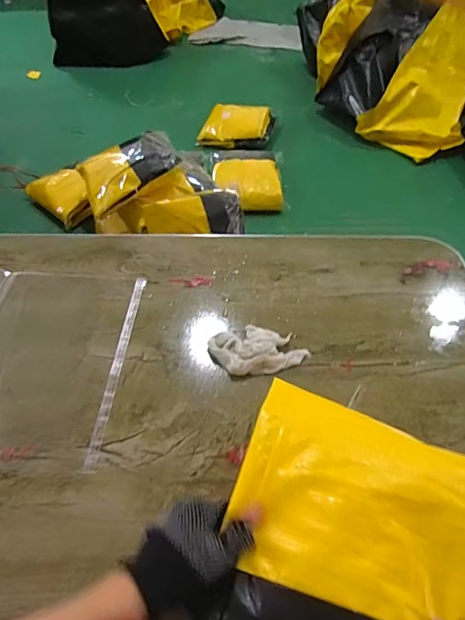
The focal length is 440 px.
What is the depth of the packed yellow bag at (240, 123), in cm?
175.4
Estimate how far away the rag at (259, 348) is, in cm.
58.2
